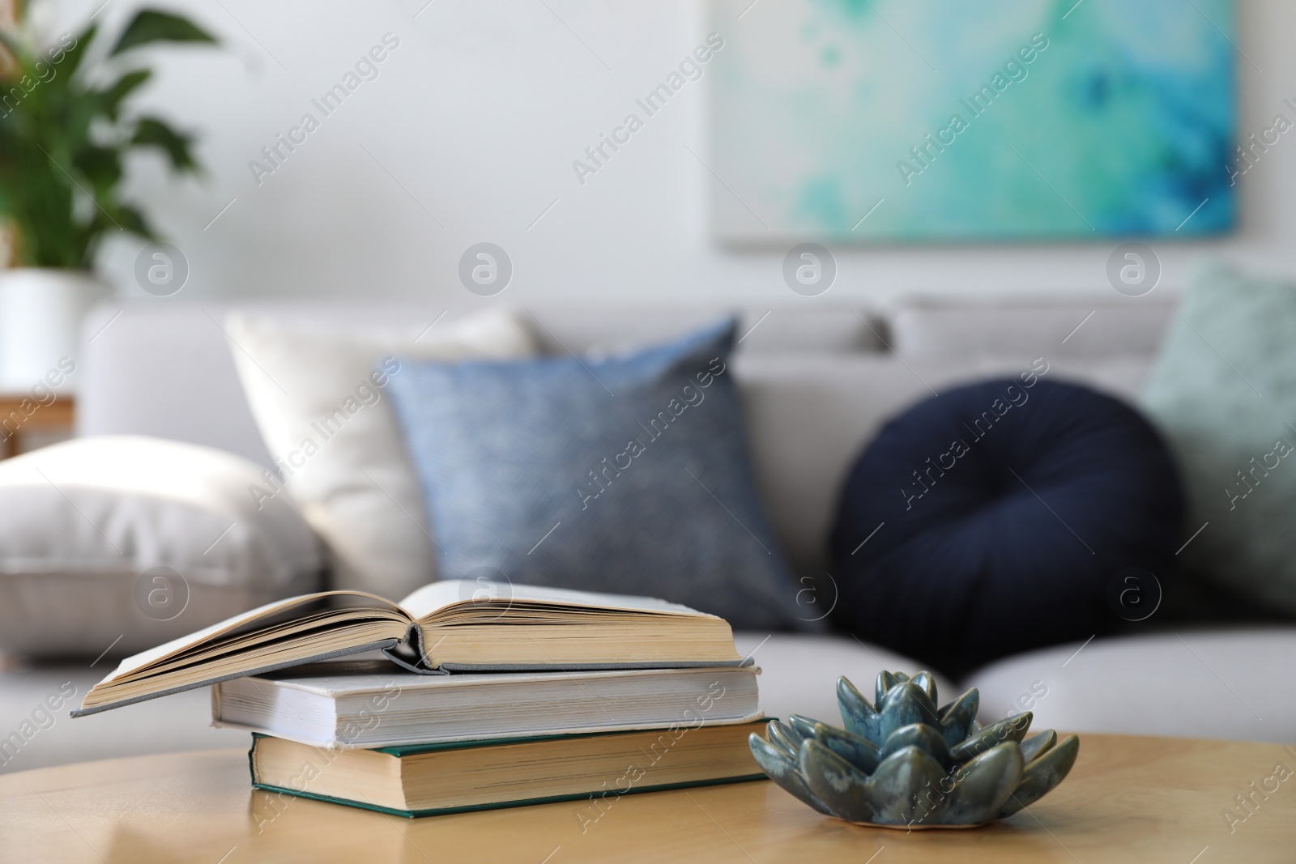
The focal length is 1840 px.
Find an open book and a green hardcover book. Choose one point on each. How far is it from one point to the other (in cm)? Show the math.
Open book: at (429, 636), depth ≈ 73.3 cm
Green hardcover book: at (505, 767), depth ≈ 73.4 cm
Gap across the image ≈ 6.0 cm
Depth gap = 73.4 - 73.3 = 0.1 cm
Distance = sqrt(gap across the image^2 + depth gap^2) = sqrt(6.0^2 + 0.1^2) = 6.0 cm
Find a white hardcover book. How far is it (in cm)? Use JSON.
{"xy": [476, 704], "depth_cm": 73.3}
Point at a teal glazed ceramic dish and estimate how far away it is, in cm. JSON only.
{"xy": [914, 758], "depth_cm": 67.1}
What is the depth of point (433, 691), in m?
0.725
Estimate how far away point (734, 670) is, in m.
0.788
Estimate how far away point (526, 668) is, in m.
0.742
